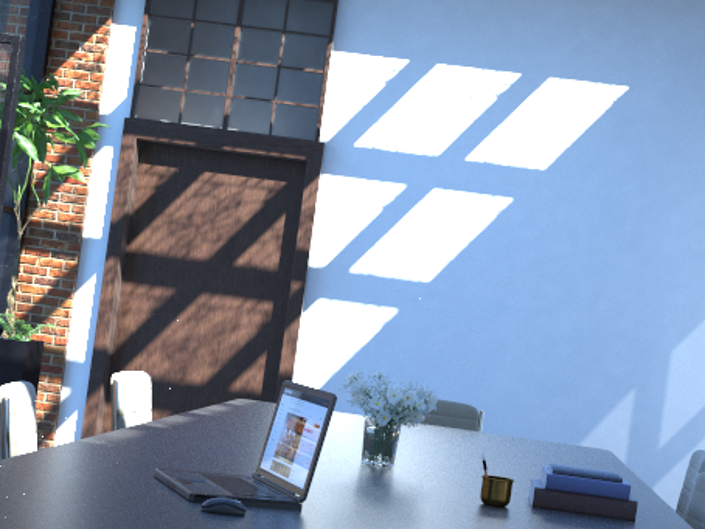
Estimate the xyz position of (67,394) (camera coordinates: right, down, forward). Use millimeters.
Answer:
(-1978, 909, 9600)

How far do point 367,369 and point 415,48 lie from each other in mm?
2230

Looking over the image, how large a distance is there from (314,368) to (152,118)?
2.06 m

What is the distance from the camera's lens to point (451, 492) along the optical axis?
3974 millimetres

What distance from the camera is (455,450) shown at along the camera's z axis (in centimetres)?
539

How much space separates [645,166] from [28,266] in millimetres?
4292

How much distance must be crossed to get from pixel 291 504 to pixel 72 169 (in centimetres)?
582

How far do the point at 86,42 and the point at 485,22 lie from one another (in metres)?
2.76

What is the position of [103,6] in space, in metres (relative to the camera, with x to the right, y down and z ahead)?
(-1.72, -1.78, 9.66)

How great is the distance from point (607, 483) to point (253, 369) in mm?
5855

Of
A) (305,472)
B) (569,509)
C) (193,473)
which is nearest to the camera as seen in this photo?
(305,472)

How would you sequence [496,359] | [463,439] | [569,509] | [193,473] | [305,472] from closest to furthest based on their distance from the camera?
[305,472], [193,473], [569,509], [463,439], [496,359]

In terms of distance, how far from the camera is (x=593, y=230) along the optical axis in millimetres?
9307

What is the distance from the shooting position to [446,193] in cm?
942

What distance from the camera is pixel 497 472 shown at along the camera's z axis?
475 centimetres

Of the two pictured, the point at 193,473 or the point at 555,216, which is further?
the point at 555,216

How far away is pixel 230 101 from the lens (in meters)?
9.55

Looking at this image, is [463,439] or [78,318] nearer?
[463,439]

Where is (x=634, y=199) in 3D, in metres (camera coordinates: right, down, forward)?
(1.91, -0.44, 9.30)

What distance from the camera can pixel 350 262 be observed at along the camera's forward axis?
372 inches

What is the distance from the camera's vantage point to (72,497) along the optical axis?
2983 mm

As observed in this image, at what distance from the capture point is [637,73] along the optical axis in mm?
9331

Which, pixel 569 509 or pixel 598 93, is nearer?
pixel 569 509
